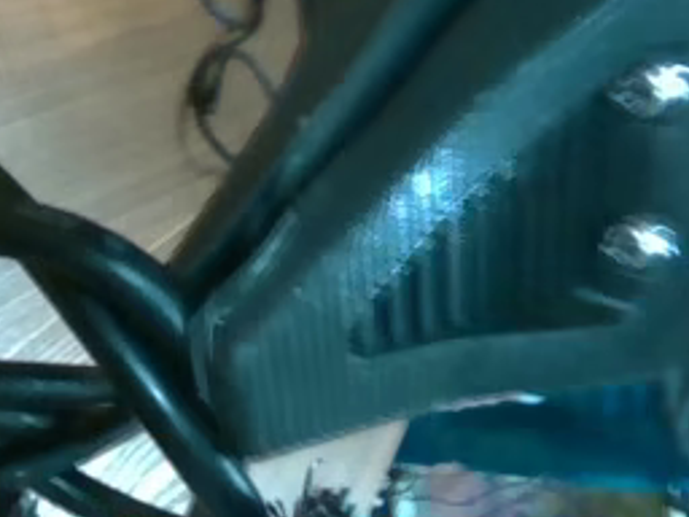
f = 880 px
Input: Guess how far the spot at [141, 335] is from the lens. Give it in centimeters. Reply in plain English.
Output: From the look of it, the spot at [141, 335] is 8.3cm from the camera.
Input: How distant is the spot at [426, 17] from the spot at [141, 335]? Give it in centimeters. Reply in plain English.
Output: The segment joining the spot at [141, 335] and the spot at [426, 17] has a length of 5.0cm.
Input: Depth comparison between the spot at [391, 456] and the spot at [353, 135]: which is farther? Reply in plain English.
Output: Between the spot at [391, 456] and the spot at [353, 135], the object deeper in the scene is the spot at [391, 456].
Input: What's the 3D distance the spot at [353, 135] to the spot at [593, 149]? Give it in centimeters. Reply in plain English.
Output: The direct distance between the spot at [353, 135] and the spot at [593, 149] works out to 2.8cm.
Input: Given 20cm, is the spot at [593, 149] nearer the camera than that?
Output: yes
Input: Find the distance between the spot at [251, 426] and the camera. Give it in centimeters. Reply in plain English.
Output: The spot at [251, 426] appears at a camera distance of 8.6cm.
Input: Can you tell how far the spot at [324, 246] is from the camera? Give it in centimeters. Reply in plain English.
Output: The distance between the lens and the spot at [324, 246] is 8.6cm.
